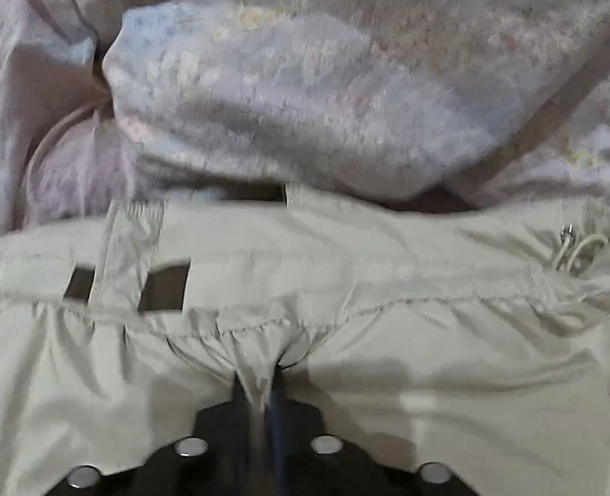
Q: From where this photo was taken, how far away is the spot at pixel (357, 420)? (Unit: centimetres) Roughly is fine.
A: Estimated at 11 cm.
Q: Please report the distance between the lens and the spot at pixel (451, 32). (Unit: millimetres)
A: Close to 136 mm.
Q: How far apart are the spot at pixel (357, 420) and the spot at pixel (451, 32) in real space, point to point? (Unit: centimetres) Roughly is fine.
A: My estimate is 17 cm.
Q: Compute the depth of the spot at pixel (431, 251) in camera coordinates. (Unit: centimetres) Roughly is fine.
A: Estimated at 15 cm.
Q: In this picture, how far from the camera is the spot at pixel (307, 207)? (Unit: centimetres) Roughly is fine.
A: It's 17 cm away.
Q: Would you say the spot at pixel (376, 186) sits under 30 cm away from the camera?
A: Yes.
